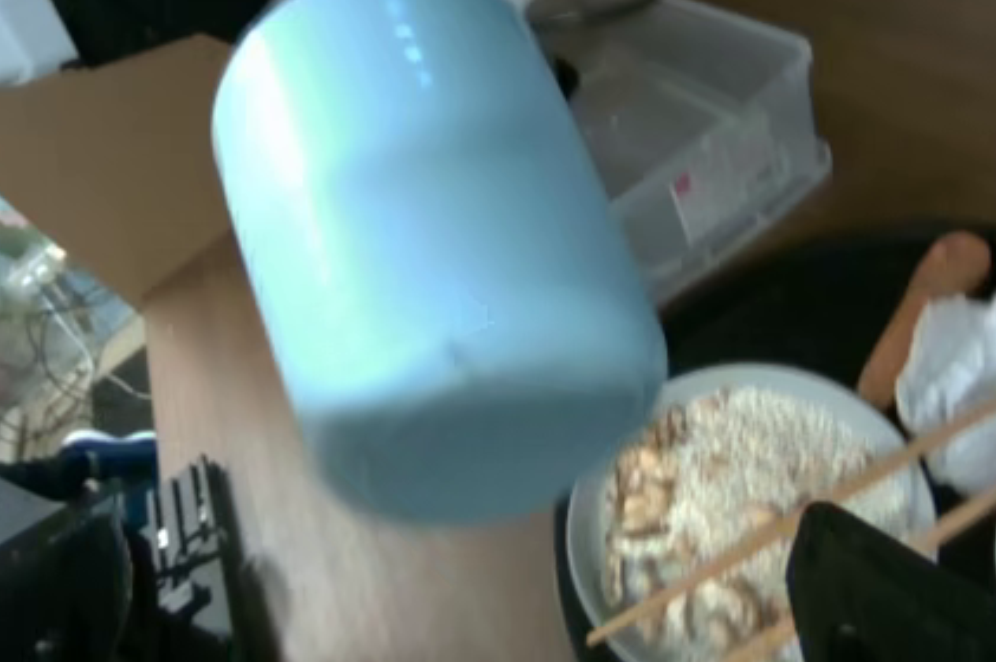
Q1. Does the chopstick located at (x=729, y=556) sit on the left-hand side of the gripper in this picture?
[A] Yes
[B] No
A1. B

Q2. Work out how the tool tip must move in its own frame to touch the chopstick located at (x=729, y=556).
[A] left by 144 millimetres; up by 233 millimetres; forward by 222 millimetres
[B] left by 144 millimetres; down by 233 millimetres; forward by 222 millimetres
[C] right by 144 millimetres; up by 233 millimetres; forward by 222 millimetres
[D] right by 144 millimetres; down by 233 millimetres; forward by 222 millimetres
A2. D

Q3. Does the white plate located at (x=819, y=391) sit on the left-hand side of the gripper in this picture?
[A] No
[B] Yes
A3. A

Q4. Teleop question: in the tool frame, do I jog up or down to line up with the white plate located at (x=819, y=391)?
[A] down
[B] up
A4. A

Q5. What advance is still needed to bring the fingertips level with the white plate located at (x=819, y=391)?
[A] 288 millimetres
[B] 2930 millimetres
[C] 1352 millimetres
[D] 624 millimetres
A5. A

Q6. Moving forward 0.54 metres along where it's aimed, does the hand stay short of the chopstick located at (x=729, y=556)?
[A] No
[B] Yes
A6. A

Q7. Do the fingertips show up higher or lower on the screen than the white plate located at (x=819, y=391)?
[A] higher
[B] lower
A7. B

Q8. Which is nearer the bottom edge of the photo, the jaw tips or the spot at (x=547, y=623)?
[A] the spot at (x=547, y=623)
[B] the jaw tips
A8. A

